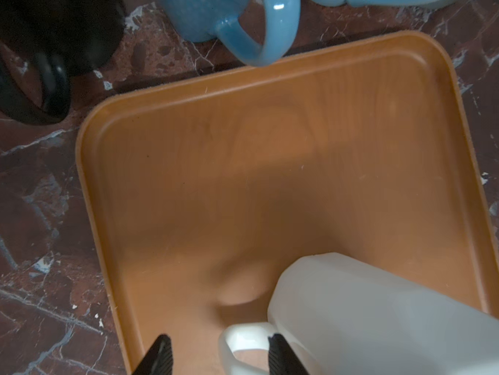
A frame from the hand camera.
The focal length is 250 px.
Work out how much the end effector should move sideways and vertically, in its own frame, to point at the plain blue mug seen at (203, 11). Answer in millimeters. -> left by 7 and up by 117
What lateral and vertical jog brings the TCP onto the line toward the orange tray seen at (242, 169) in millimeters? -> right by 18 and up by 32
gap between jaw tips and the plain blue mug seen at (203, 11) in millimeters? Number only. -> 156
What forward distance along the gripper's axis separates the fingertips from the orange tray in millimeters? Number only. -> 106
